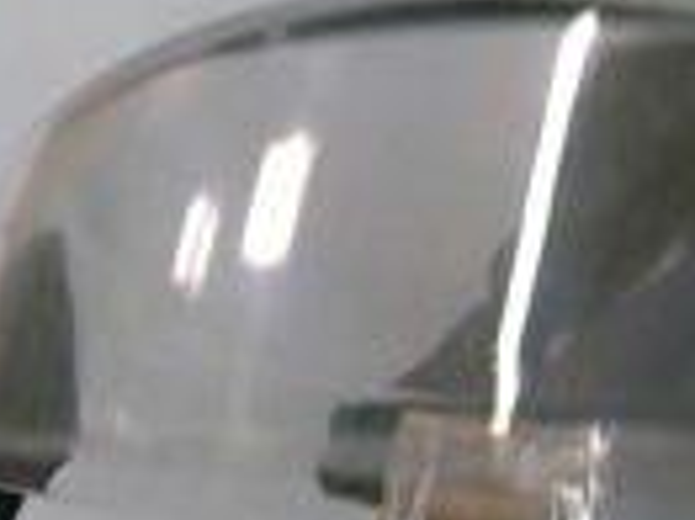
the surface at <76, 61> observed depth: 28.6 centimeters
the surface at <464, 225> observed depth: 5.9 centimeters
the surface at <241, 7> observed depth: 29.8 centimeters
the surface at <363, 114> observed depth: 6.1 centimeters
the surface at <432, 252> observed depth: 5.9 centimeters
the surface at <103, 61> observed depth: 28.6 centimeters
depth reading for the surface at <225, 262>: 6.4 centimeters
